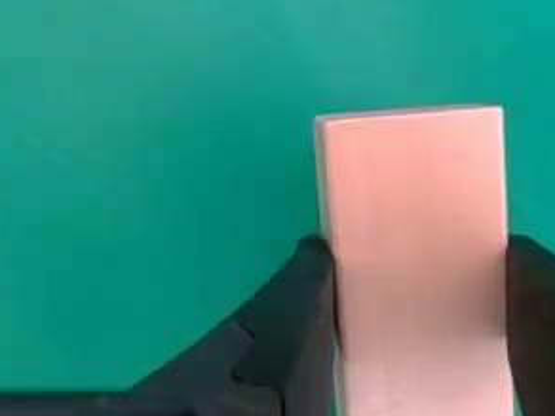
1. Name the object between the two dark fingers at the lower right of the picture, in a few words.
a pinkish rectangular block
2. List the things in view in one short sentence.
A pinkish rectangular block, two dark gripper fingers and a green surface are in view.
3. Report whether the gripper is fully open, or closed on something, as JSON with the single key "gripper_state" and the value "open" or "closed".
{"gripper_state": "closed"}
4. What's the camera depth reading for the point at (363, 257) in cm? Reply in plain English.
9.6 cm.
